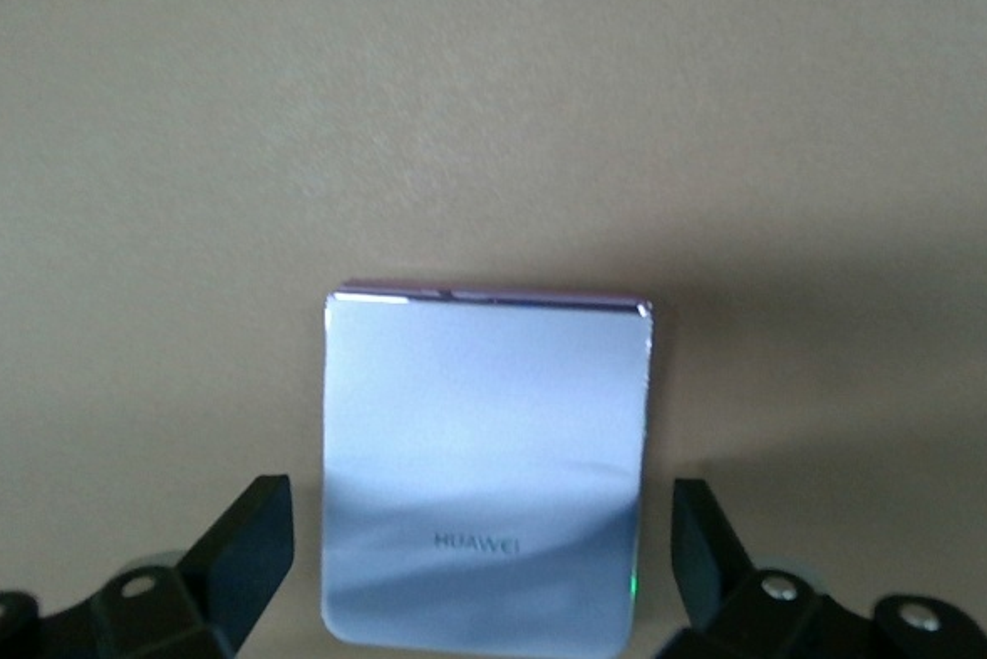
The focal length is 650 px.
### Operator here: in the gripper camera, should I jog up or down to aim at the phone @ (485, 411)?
up

